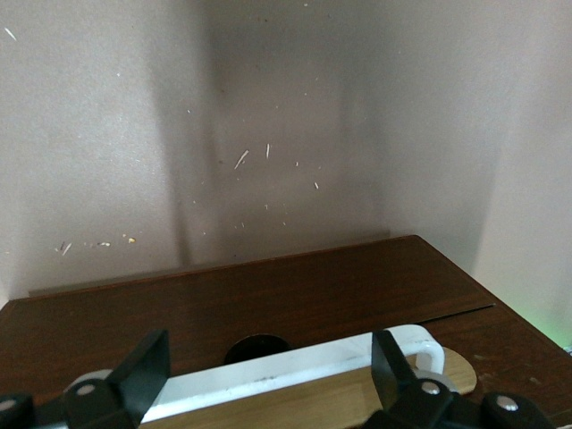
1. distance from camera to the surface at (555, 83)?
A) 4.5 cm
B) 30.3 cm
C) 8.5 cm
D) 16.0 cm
B) 30.3 cm
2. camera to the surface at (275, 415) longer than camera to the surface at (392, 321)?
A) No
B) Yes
A) No
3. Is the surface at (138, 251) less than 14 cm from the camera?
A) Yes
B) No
B) No
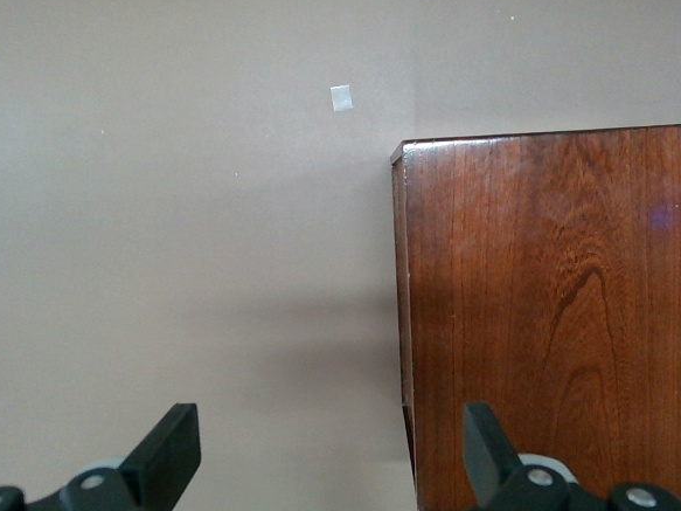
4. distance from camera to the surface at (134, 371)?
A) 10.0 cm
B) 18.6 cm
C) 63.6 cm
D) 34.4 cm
C) 63.6 cm
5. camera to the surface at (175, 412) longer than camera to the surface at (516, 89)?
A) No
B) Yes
A) No
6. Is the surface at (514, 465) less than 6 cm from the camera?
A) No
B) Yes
A) No
